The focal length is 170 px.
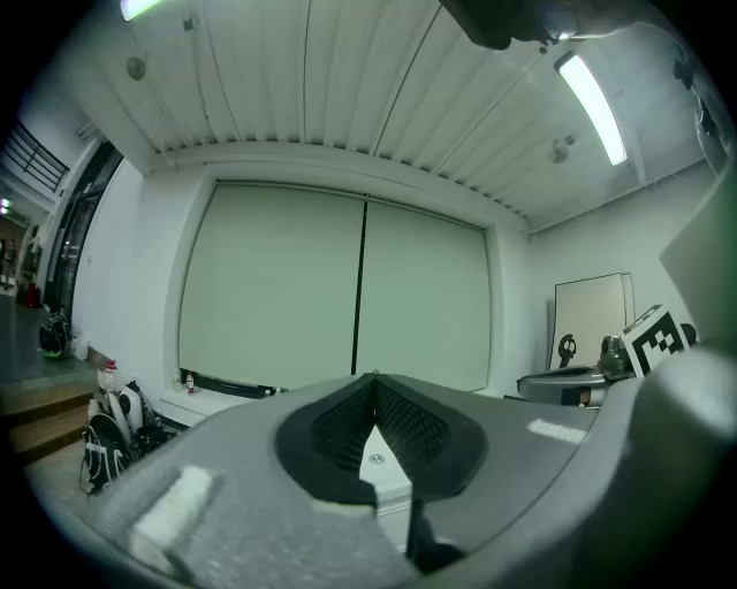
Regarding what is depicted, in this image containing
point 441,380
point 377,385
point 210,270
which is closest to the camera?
point 377,385

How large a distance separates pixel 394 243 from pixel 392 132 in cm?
109.1

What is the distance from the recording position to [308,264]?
1.51 metres

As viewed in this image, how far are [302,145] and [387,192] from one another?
1.04 m

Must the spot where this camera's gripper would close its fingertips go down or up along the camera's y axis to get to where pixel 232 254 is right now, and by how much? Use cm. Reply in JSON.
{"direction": "up", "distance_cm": 37.3}

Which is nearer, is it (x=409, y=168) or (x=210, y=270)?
(x=210, y=270)

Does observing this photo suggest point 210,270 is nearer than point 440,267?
Yes

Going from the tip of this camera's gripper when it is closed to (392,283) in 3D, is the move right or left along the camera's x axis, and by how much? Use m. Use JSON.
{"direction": "right", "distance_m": 0.218}

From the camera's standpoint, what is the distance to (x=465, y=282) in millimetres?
2080

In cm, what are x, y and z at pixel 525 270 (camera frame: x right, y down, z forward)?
(253.4, -32.1, 225.8)

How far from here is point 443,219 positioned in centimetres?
210.9

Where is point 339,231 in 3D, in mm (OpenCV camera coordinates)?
(-302, -586, 1661)

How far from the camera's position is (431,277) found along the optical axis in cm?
190.7

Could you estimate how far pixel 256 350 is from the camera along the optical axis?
1251mm

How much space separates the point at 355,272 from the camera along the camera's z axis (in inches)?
64.62

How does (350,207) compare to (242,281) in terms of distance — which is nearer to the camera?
(242,281)

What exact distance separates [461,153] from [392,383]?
2.12m

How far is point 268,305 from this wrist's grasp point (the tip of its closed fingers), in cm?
150.5

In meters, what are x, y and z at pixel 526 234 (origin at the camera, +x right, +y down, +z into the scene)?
(2.743, -0.990, 2.342)

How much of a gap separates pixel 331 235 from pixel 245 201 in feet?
3.10

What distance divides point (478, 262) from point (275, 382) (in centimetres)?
279.8

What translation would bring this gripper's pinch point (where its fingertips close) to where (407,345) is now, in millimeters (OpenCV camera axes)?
(366, 498, 1559)

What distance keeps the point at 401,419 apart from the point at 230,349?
5.445ft

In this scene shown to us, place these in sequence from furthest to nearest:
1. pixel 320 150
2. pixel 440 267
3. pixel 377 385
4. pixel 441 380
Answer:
pixel 440 267 > pixel 441 380 > pixel 320 150 > pixel 377 385

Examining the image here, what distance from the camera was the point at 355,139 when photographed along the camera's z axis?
1.36 metres

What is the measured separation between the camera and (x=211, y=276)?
1.21 metres

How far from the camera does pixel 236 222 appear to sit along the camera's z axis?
1343 millimetres
